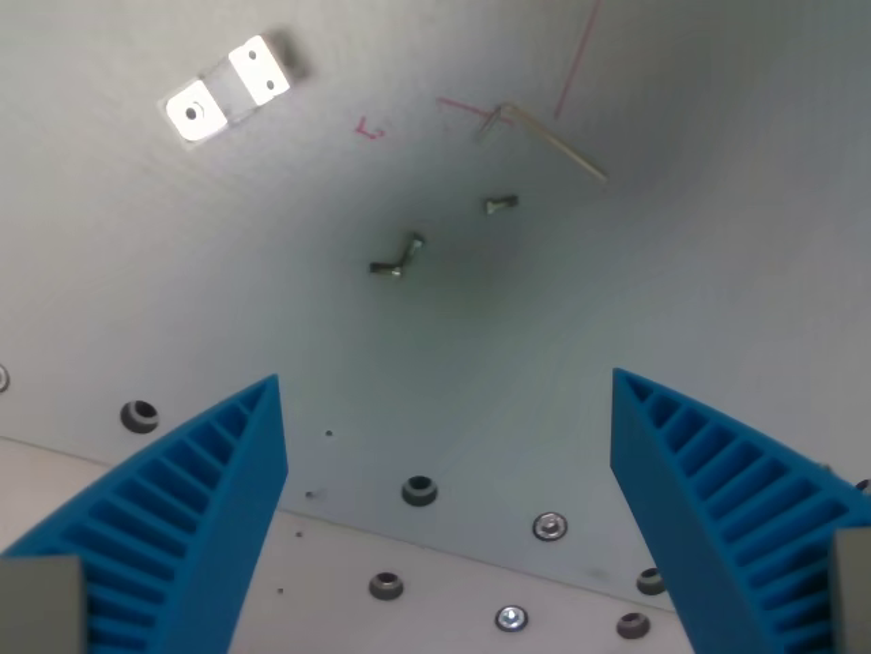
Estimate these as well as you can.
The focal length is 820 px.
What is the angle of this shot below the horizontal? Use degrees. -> about 69 deg
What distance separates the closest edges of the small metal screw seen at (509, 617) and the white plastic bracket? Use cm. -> about 27.7 centimetres
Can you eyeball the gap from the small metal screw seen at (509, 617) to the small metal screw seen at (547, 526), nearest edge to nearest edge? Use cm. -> about 4.2 centimetres
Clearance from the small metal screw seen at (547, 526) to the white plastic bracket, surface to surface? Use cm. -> about 23.7 centimetres
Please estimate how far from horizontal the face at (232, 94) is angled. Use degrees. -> about 22 deg
